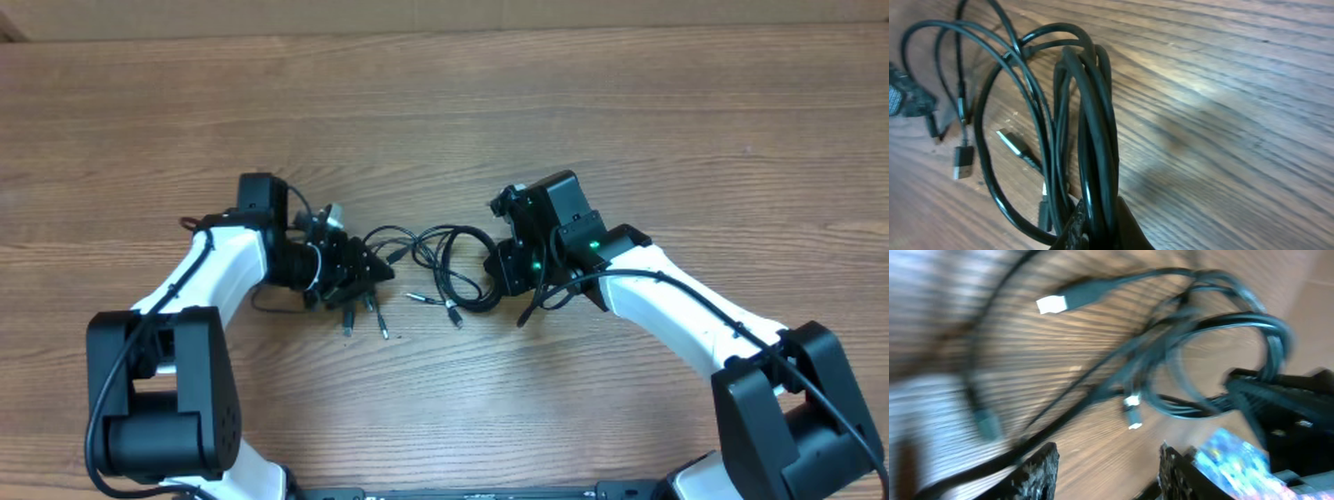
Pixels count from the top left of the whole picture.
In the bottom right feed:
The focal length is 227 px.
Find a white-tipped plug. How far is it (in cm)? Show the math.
Location: (1052, 303)
Opposite edges: (1037, 307), (1066, 302)
Size in pixels = sqrt((1066 - 1037)^2 + (307 - 302)^2) = 29 px
Physical size: about 1.5 cm
Depth = focal length * physical size / size in pixels = 227 * 1.5 / 29 = 11.7 cm
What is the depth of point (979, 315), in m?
0.09
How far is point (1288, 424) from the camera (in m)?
0.19
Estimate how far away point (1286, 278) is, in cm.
49.0
